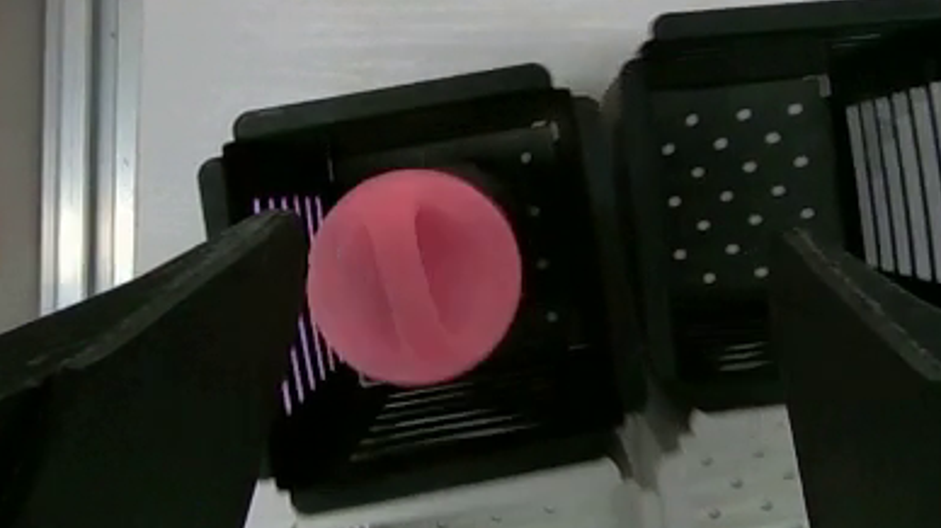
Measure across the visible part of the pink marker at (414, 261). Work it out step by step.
True size ≈ 4.1 cm
Edge pixels: (414, 170), (414, 386)
Apparent size = 386 - 170 = 216 px
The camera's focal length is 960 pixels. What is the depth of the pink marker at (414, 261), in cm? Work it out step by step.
Distance from the camera = focal length × true size / apparent size = 960 × 4.1 / 216 = 18.2 cm
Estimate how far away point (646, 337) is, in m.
0.203
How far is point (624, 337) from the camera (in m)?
0.203
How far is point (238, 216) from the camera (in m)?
0.203
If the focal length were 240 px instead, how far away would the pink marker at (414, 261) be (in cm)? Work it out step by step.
Distance from the camera = focal length × true size / apparent size = 240 × 4.1 / 216 = 4.6 cm
